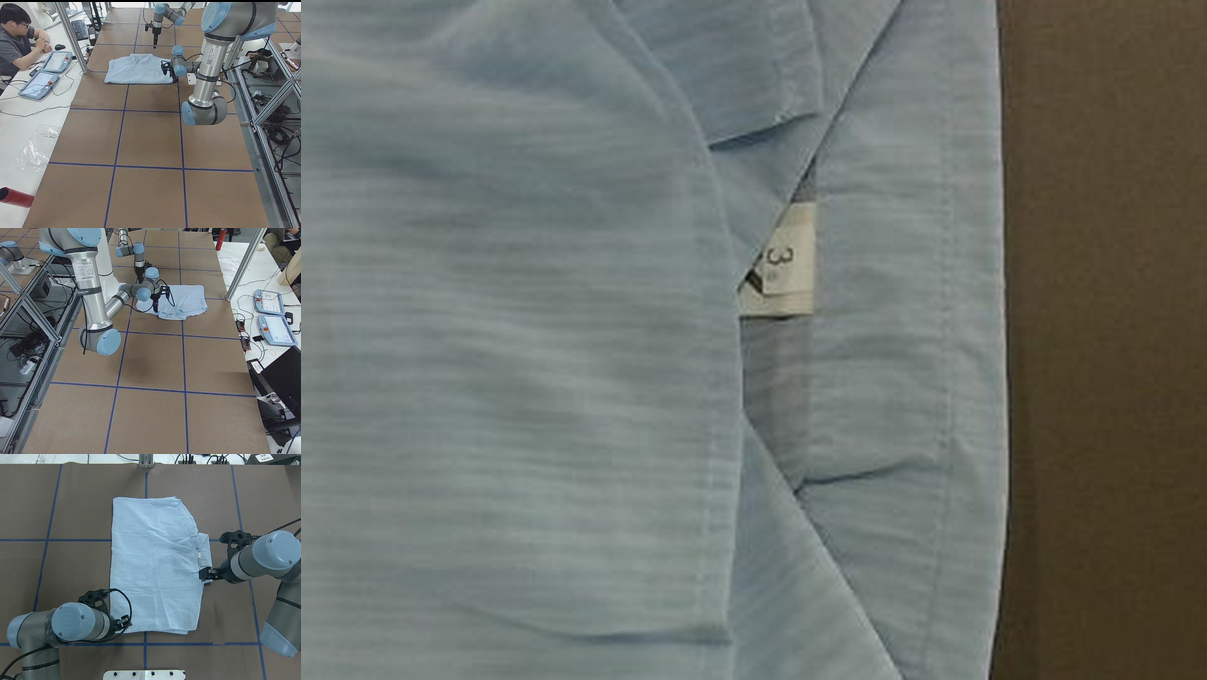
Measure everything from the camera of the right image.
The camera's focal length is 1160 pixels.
Tell me the distance from the viewpoint to the small white tag located at x=779, y=272. No need to be exact.

26 centimetres

Depth of the spot at x=577, y=236 from the viewer? No need to be exact.

26 centimetres

How far off is the spot at x=736, y=646 from whoever took this picture? No need to be exact.

24 centimetres

What depth does the camera see the spot at x=950, y=256 at? No need to be exact.

25 centimetres

